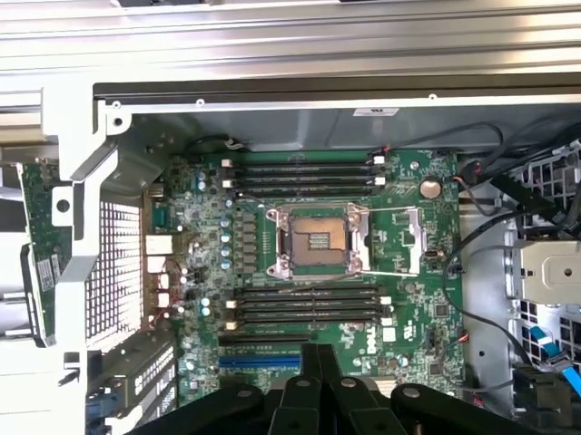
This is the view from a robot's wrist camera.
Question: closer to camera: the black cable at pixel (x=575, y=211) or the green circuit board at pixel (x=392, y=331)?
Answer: the black cable

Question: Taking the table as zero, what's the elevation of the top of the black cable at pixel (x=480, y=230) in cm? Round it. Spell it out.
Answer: seven centimetres

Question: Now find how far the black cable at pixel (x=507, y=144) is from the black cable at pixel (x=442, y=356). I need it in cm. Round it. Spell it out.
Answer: twenty-one centimetres

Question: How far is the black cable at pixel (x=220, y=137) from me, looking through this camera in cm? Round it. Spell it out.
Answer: thirty-one centimetres

